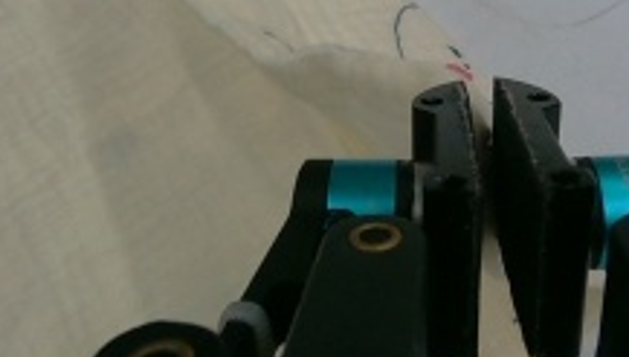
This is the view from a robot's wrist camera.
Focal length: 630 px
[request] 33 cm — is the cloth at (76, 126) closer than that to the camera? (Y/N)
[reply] Y
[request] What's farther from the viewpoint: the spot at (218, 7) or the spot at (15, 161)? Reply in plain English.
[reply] Looking at the spot at (218, 7) and the spot at (15, 161), the one further back is the spot at (15, 161).
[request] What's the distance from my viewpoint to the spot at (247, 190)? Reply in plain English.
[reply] The spot at (247, 190) has a depth from the camera of 21.4 cm.
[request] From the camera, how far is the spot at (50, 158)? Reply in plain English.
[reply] The spot at (50, 158) has a depth from the camera of 24.4 cm.
